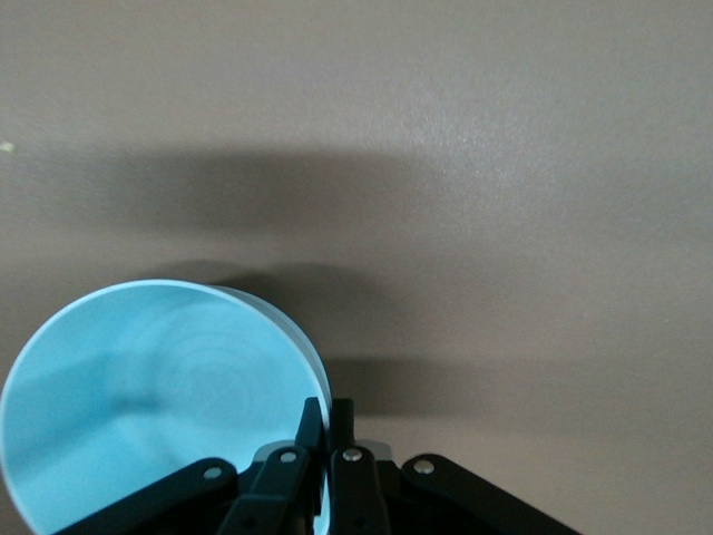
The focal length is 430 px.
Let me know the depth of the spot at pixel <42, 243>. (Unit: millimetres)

Roughly 176 millimetres from the viewpoint.

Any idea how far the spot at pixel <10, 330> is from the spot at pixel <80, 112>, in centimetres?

Straight line: 9.9 centimetres.

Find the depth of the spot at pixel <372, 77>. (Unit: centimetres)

The camera is 16.1 centimetres from the spot at pixel <372, 77>.

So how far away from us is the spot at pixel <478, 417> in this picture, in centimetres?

Depth: 18.9 centimetres.

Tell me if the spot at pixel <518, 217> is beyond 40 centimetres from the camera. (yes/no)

No.

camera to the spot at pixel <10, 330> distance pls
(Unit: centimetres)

Its depth is about 18.4 centimetres.

